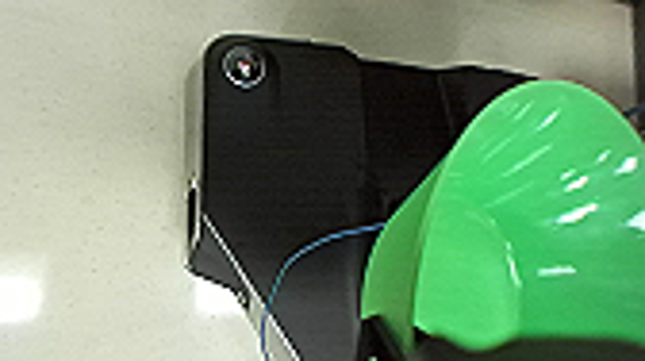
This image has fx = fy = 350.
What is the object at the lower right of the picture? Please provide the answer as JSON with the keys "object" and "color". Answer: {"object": "glossy curved object", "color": "green"}
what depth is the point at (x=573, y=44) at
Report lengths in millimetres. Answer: It's about 1112 millimeters away.
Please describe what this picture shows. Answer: The picture shows a black device with a round, lens-like feature at one corner on a pale, shiny surface, with a glossy green curved object and a thin blue wire nearby.
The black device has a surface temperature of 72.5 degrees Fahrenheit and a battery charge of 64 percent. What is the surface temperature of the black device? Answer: The surface temperature of the black device is 72.5 degrees Fahrenheit.
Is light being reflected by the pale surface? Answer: Yes, it is.
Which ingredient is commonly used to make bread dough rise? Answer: Yeast.
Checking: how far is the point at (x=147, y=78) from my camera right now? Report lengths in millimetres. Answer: Roughly 709 millimeters from the viewpoint.
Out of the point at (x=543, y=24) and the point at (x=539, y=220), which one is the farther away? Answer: The point at (x=543, y=24).
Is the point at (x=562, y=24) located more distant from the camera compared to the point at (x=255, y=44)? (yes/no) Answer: yes
